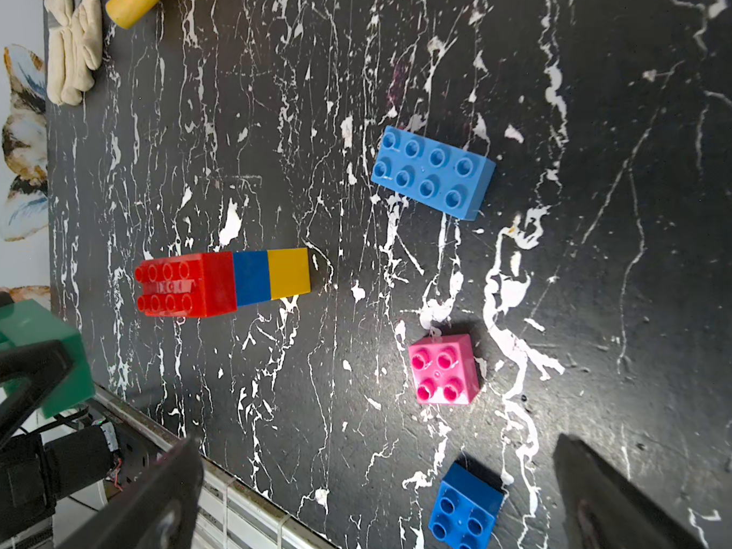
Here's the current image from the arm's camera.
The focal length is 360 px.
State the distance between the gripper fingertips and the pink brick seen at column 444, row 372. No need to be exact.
0.11 m
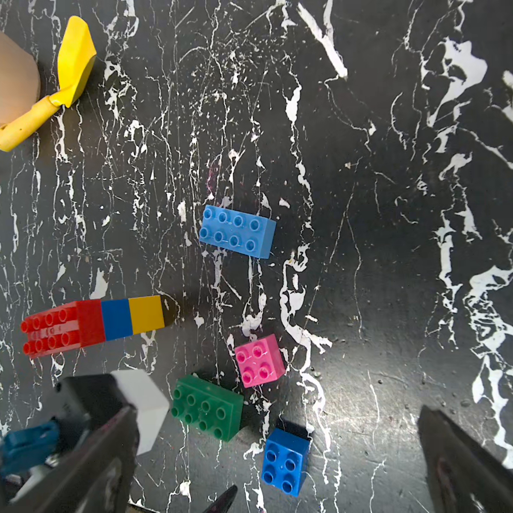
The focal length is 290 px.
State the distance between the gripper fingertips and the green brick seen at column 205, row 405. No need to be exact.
0.18 m
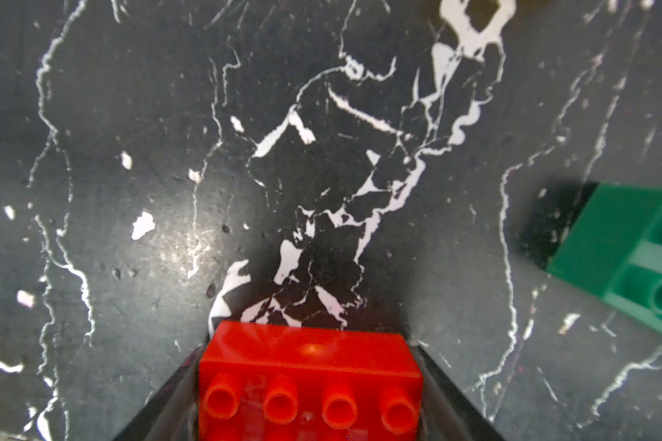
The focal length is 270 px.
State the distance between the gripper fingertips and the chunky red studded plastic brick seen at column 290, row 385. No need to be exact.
0.02 m
